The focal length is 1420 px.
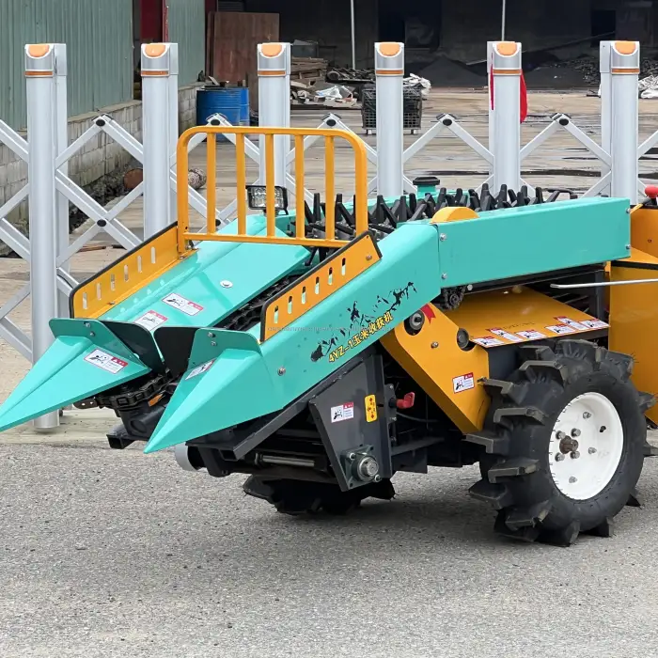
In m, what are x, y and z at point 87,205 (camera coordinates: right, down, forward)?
(-1.28, -0.65, 7.50)

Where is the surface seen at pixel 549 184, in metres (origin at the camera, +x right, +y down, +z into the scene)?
(2.87, -1.88, 18.44)

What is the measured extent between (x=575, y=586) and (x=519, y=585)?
0.65 ft

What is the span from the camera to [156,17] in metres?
26.1

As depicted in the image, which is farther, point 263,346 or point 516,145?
point 516,145

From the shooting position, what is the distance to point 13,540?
5629mm

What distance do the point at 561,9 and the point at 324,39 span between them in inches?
315

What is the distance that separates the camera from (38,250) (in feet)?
24.9

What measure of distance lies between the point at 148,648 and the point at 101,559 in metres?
0.98

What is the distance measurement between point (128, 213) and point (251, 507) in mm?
10865

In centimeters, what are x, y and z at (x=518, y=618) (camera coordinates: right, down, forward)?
(63, 96, 470)

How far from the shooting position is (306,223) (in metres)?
5.78

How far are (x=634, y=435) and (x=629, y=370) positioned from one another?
0.88 feet

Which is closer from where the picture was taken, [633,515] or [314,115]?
[633,515]

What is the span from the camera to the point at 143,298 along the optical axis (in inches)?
213

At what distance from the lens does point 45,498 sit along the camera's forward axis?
625 cm

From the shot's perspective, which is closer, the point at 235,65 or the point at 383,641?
the point at 383,641

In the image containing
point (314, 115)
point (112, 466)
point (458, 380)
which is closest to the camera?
point (458, 380)

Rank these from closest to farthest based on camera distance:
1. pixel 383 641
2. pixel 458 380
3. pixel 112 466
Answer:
pixel 383 641, pixel 458 380, pixel 112 466

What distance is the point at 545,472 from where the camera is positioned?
5.29m

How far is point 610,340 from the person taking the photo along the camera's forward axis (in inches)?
239

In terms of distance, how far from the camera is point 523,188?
627 centimetres

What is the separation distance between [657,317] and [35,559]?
108 inches
